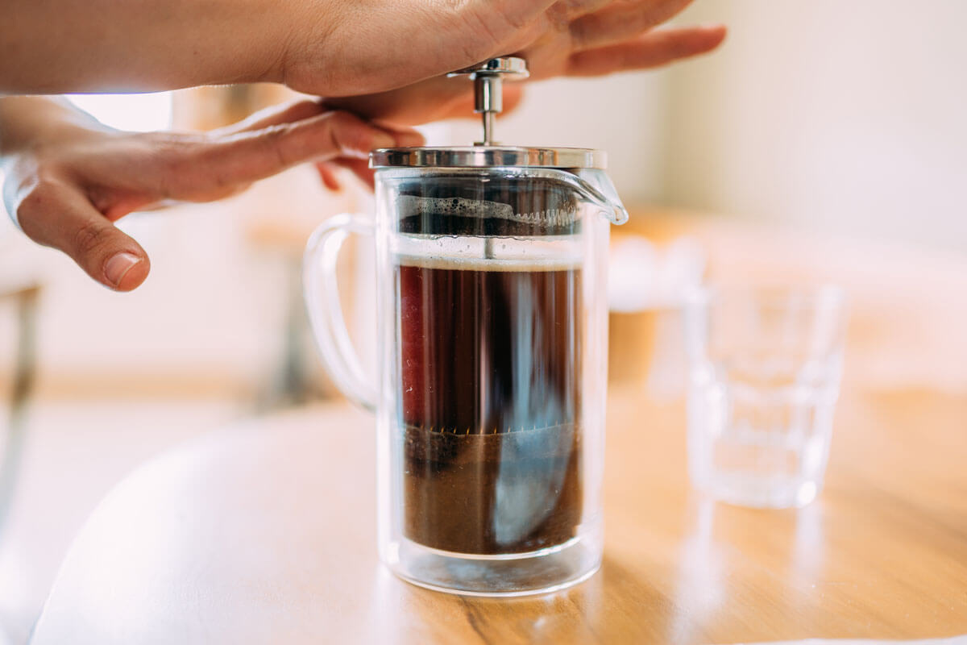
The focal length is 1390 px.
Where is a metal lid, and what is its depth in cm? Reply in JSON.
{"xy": [487, 158], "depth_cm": 54.6}
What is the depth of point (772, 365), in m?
0.743
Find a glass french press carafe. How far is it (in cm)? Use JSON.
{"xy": [482, 355], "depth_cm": 56.4}
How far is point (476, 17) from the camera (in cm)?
55.7
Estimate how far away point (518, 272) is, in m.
0.558
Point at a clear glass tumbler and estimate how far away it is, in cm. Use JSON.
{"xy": [762, 391], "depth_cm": 74.4}
